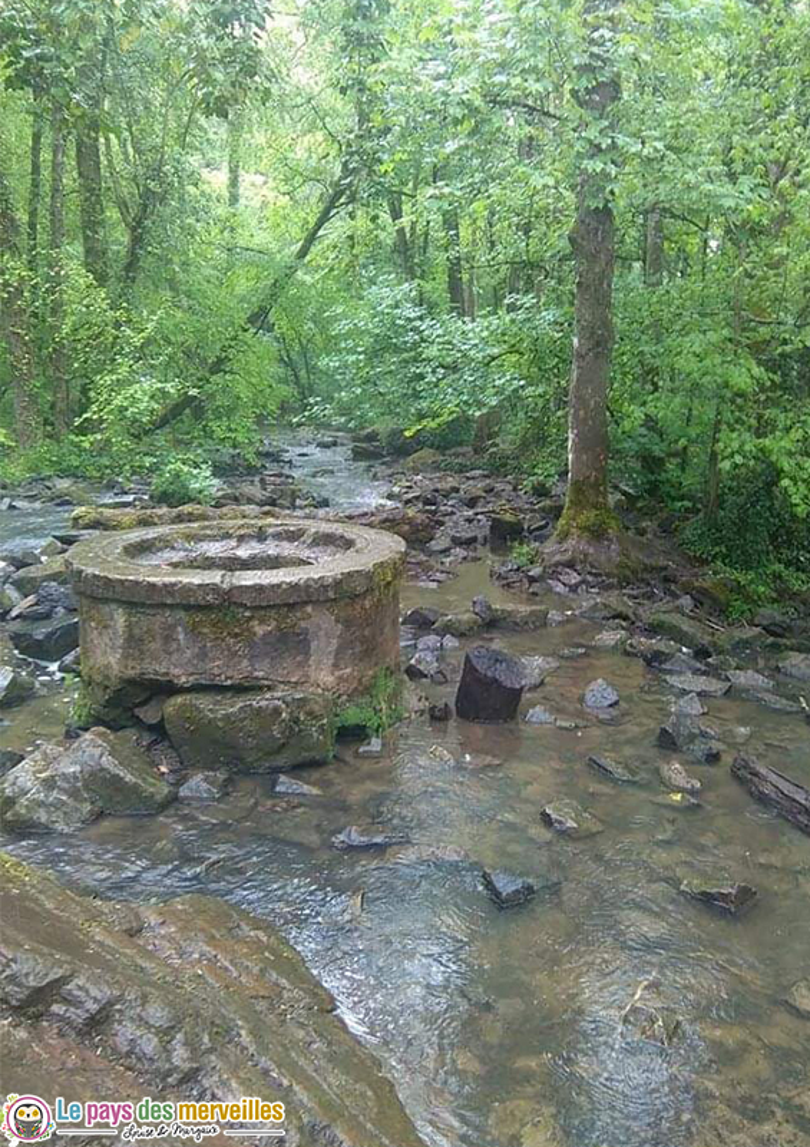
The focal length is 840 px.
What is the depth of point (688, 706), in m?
6.54
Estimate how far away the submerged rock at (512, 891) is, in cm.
403.5
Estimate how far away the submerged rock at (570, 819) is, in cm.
471.9
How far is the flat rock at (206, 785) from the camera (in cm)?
496.5
